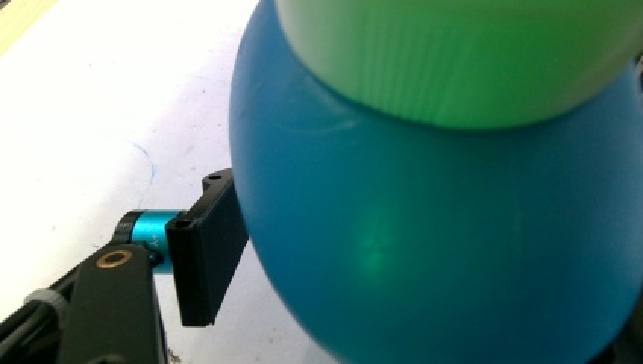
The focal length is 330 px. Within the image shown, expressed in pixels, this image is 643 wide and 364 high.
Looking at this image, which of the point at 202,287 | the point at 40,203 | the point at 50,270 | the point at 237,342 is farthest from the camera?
the point at 40,203

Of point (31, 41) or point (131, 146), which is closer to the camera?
point (131, 146)

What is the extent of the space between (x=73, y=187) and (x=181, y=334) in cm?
13.3

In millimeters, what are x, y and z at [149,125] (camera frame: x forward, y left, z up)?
(250, 131, 43)

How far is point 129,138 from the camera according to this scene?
0.802 ft

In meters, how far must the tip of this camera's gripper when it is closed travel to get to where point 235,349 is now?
0.119

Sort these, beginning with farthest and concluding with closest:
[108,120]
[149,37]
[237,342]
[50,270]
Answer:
[149,37]
[108,120]
[50,270]
[237,342]

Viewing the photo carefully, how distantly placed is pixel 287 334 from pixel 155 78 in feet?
0.745

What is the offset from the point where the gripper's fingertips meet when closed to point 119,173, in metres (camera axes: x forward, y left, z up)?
(0.117, 0.153, 0.013)

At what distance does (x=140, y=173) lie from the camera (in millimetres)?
230

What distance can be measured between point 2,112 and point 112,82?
87 mm

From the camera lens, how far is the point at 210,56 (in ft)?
0.922

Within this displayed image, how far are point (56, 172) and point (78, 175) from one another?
0.055 feet

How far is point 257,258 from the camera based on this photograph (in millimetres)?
199

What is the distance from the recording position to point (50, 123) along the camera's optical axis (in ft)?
0.835

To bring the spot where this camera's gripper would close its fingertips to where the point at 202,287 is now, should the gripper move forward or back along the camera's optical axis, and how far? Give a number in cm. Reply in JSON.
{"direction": "back", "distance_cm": 4.0}

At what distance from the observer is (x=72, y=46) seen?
0.295 metres

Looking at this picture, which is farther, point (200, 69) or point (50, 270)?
point (200, 69)

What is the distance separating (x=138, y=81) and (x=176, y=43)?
0.163 ft

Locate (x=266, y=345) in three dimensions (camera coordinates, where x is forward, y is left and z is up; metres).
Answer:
(0.178, 0.030, -0.088)

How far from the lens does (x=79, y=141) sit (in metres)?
0.245

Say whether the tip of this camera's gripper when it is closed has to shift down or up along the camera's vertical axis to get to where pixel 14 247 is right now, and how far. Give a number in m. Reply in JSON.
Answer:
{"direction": "down", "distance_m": 0.035}

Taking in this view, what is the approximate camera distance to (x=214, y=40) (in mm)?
290

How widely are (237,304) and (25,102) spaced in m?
0.248

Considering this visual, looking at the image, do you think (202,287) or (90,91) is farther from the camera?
(90,91)

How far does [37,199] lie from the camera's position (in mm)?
224

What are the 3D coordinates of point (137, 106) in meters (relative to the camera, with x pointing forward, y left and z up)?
(0.258, 0.146, 0.059)
